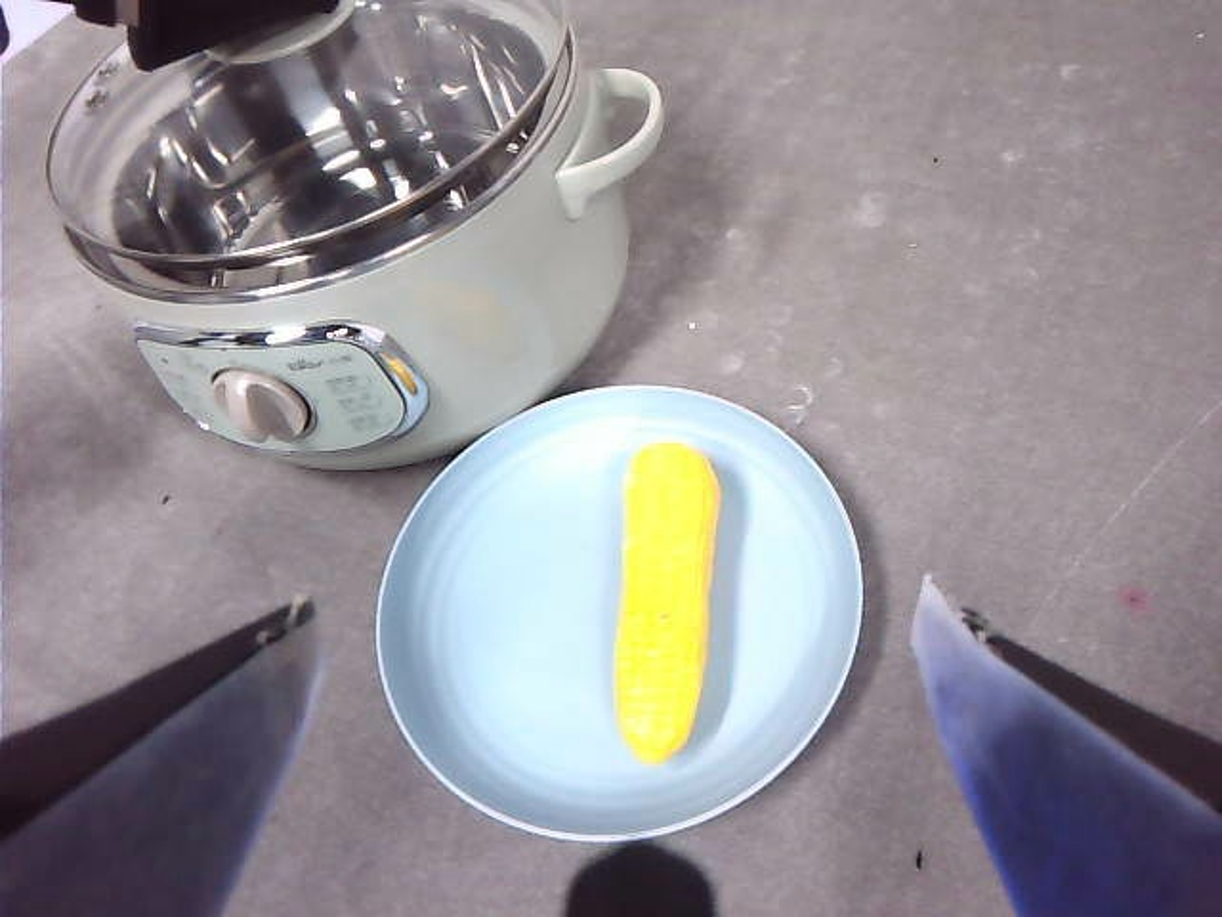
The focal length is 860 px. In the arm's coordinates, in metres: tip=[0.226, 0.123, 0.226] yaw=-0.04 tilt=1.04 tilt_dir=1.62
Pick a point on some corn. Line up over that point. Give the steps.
Corn: at (669, 595)
Spot straight below the gripper: (706, 904)
Gap right in the picture ≈ -0.007 m
Gap up in the picture ≈ 0.098 m
Picture right, in the arm's axes = (cos(yaw), sin(yaw)) = (cos(-0.04), sin(-0.04)) = (0.999, -0.040)
Picture up, in the arm's axes = (-sin(yaw), cos(yaw)) = (0.040, 0.999)
Move = gap right × picture right + gap up × picture up = -0.007 × (0.999, -0.040) + 0.098 × (0.040, 0.999) = (-0.003, 0.098) m
Target = tip + move = (0.226, 0.123) + (-0.003, 0.098) = (0.223, 0.221) m
Distance to move = √((-0.003)² + 0.098²) = 0.098 m
Lined up before moving (within 0.02 m)? 0.098 ≥ 0.02, so no
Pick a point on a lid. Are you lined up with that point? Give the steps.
Lid: at (382, 113)
Spot straight below the gripper: (706, 904)
Gap right in the picture ≈ -0.158 m
Gap up in the picture ≈ 0.388 m
Picture right, in the arm's axes = (cos(yaw), sin(yaw)) = (cos(-0.04), sin(-0.04)) = (0.999, -0.040)
Picture up, in the arm's axes = (-sin(yaw), cos(yaw)) = (0.040, 0.999)
Move = gap right × picture right + gap up × picture up = -0.158 × (0.999, -0.040) + 0.388 × (0.040, 0.999) = (-0.142, 0.394) m
Target = tip + move = (0.226, 0.123) + (-0.142, 0.394) = (0.084, 0.517) m
Distance to move = √((-0.142)² + 0.394²) = 0.419 m
Lined up (within 0.02 m)? 0.419 ≥ 0.02, so no
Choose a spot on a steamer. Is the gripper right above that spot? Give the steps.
Steamer: at (516, 308)
Spot straight below the gripper: (706, 904)
Gap right in the picture ≈ -0.066 m
Gap up in the picture ≈ 0.215 m
Picture right, in the arm's axes = (cos(yaw), sin(yaw)) = (cos(-0.04), sin(-0.04)) = (0.999, -0.040)
Picture up, in the arm's axes = (-sin(yaw), cos(yaw)) = (0.040, 0.999)
Move = gap right × picture right + gap up × picture up = -0.066 × (0.999, -0.040) + 0.215 × (0.040, 0.999) = (-0.057, 0.217) m
Target = tip + move = (0.226, 0.123) + (-0.057, 0.217) = (0.169, 0.340) m
Distance to move = √((-0.057)² + 0.217²) = 0.224 m
Lined up (within 0.02 m)? 0.224 ≥ 0.02, so no
